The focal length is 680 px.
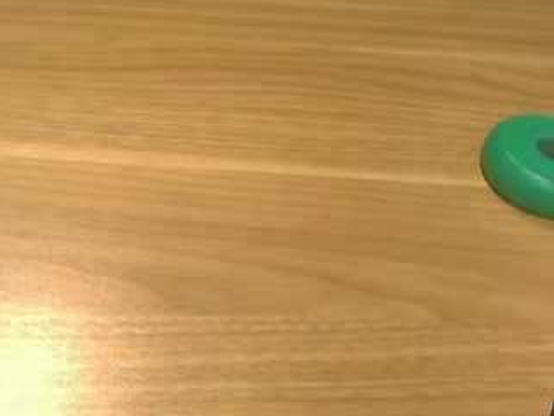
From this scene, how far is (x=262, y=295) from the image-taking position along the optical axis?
26.3 centimetres

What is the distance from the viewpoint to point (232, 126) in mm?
332

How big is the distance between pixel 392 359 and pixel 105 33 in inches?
9.41

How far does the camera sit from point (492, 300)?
277 millimetres

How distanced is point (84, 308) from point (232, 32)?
205 millimetres

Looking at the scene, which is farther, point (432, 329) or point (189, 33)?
point (189, 33)

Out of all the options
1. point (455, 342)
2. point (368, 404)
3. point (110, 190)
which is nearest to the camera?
point (368, 404)

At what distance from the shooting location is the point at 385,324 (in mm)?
261

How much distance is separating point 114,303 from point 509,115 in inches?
9.14

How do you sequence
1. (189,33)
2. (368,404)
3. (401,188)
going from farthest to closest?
1. (189,33)
2. (401,188)
3. (368,404)

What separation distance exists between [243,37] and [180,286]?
18.3 centimetres

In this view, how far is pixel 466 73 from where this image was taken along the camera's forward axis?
1.282ft

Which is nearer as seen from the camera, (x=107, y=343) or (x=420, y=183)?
(x=107, y=343)

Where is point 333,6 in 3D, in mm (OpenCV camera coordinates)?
(35, -127, 427)

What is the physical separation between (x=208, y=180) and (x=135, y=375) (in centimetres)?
10.1

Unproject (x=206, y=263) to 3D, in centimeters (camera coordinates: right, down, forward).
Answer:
(-2.8, 2.2, 26.9)

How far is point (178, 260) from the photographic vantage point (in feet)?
0.882

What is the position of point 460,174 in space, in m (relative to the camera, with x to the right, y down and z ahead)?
(0.086, -0.016, 0.328)

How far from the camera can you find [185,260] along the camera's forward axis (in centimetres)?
26.9

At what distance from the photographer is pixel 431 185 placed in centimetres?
32.0

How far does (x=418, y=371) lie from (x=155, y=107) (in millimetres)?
176

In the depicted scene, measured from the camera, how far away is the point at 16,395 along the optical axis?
22.0 cm

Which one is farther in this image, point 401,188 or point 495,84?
point 495,84
